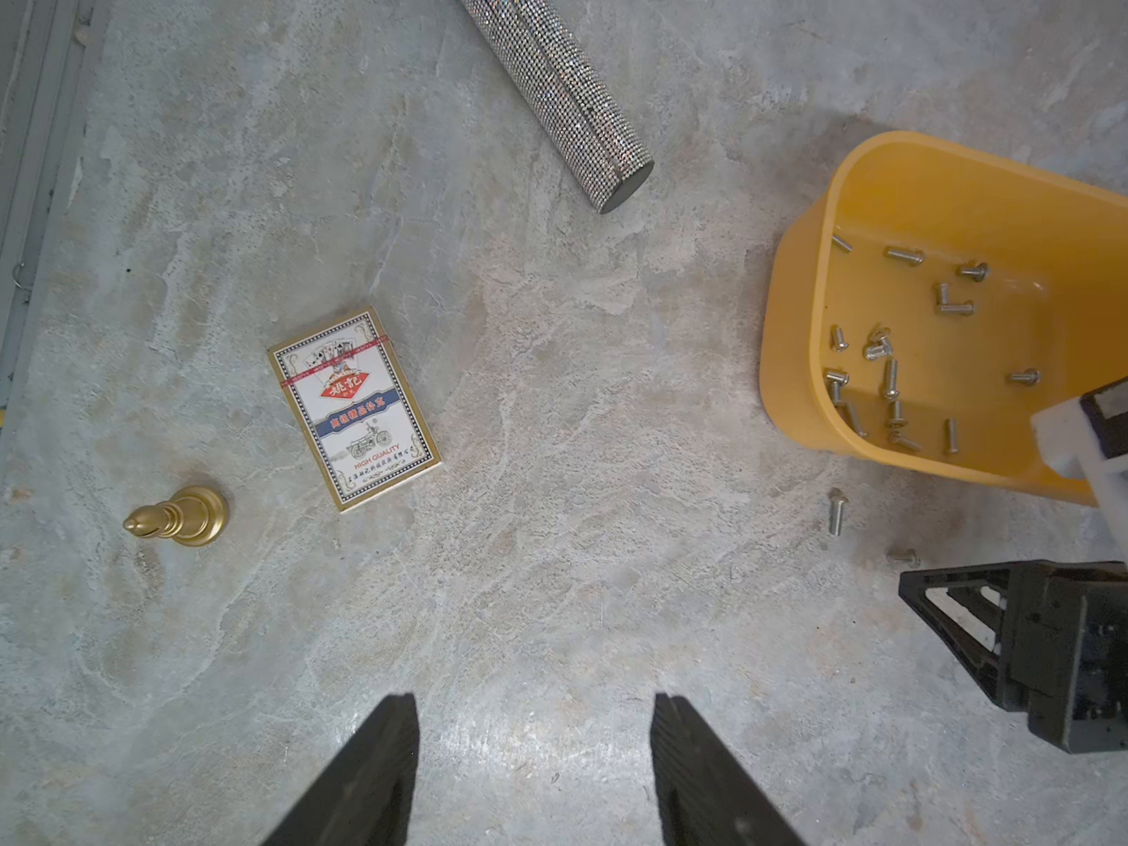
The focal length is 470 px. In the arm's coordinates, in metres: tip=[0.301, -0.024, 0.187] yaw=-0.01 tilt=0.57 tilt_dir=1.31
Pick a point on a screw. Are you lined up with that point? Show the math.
Screw: pixel (836, 495)
Spot straight below the gripper: (495, 560)
Error right in the image ≈ 0.212 m
Error up in the image ≈ 0.033 m
Image right, in the arm's axes = (cos(yaw), sin(yaw)) = (cos(-0.01), sin(-0.01)) = (1.000, -0.010)
Image up, in the arm's axes = (-sin(yaw), cos(yaw)) = (0.010, 1.000)
Move = error right × image right + error up × image up = 0.212 × (1.000, -0.010) + 0.033 × (0.010, 1.000) = (0.212, 0.031) m
Target = tip + move = (0.301, -0.024) + (0.212, 0.031) = (0.513, 0.007) m
Distance to move = √(0.212² + 0.031²) = 0.214 m
Lined up (within 0.02 m)? 0.214 ≥ 0.02, so no
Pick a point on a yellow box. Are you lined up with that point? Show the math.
Yellow box: pixel (1090, 297)
Spot straight below the gripper: (495, 560)
Error right in the image ≈ 0.394 m
Error up in the image ≈ 0.157 m
Image right, in the arm's axes = (cos(yaw), sin(yaw)) = (cos(-0.01), sin(-0.01)) = (1.000, -0.010)
Image up, in the arm's axes = (-sin(yaw), cos(yaw)) = (0.010, 1.000)
Move = error right × image right + error up × image up = 0.394 × (1.000, -0.010) + 0.157 × (0.010, 1.000) = (0.396, 0.153) m
Target = tip + move = (0.301, -0.024) + (0.396, 0.153) = (0.697, 0.129) m
Distance to move = √(0.396² + 0.153²) = 0.425 m
Lined up (within 0.02 m)? 0.425 ≥ 0.02, so no
